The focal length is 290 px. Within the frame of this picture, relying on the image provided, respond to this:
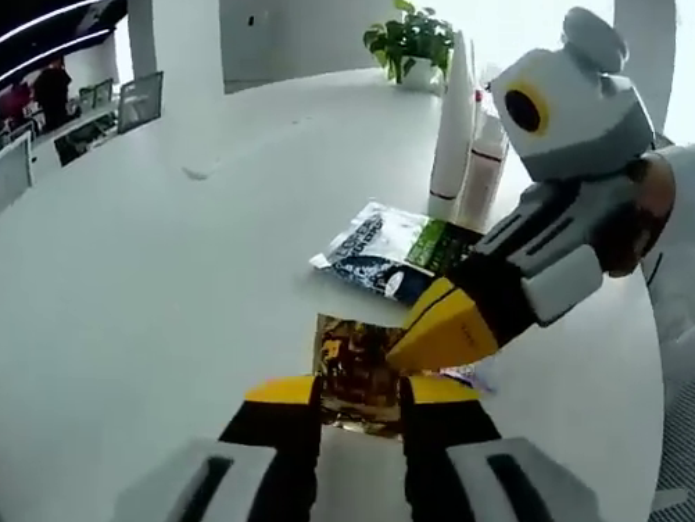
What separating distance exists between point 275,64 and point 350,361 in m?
3.36

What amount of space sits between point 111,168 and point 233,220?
40.4 cm

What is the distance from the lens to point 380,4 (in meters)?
1.81

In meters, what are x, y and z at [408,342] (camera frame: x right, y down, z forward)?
(0.026, 0.034, 0.118)

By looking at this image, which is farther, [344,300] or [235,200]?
[235,200]

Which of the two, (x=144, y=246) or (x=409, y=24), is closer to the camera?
(x=144, y=246)

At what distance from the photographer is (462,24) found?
5.410 feet

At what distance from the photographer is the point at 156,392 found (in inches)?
5.70

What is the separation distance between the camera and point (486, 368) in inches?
6.49

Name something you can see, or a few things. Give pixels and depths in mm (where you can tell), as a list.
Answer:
- white table (149, 271): 224 mm
- small white sachet (470, 379)
- potted plant (409, 38): 757 mm
- crinkled gold foil sachet (361, 375): 128 mm

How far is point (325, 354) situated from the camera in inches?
5.08

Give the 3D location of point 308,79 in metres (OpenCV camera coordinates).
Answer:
(-0.167, -0.764, 1.066)

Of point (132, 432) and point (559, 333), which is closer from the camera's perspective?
point (132, 432)

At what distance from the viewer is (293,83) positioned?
974 millimetres

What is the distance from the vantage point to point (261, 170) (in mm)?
366

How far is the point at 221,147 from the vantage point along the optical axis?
1.450 ft

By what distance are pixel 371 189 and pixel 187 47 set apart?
9.232ft

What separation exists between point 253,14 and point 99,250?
3469 millimetres
